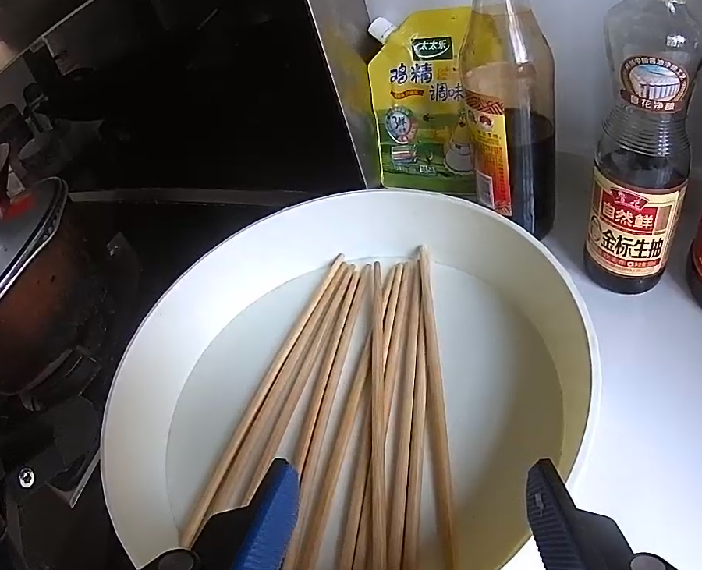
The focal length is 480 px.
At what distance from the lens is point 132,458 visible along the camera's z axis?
0.268 metres

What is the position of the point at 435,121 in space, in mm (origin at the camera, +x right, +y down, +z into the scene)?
(73, -151, 416)

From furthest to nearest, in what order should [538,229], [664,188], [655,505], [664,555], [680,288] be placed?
[538,229]
[680,288]
[664,188]
[655,505]
[664,555]

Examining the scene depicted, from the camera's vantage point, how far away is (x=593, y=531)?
7.3cm

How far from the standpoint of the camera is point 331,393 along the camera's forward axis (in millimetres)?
294

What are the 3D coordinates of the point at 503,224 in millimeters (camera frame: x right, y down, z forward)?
(92, -39, 283)

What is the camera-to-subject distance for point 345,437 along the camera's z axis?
0.270m

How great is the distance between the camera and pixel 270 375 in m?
0.314

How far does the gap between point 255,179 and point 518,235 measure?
332mm

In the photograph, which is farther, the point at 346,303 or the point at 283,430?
the point at 346,303

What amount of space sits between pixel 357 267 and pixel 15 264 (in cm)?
26.7

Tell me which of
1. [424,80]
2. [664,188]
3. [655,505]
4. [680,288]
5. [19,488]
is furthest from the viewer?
[424,80]

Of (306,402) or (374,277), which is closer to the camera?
(306,402)

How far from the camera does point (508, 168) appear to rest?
1.047 feet

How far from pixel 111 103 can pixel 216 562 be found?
0.629m

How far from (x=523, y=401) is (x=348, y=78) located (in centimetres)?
30.3

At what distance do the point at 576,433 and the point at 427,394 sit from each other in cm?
10.0

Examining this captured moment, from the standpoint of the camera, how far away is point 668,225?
263 millimetres

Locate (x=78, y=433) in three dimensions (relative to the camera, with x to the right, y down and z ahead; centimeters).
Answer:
(-8.6, 4.2, 12.6)

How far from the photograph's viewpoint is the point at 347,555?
0.221m

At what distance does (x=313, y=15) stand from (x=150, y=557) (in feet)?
1.250

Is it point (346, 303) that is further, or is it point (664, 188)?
point (346, 303)

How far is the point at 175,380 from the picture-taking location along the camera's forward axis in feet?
1.090
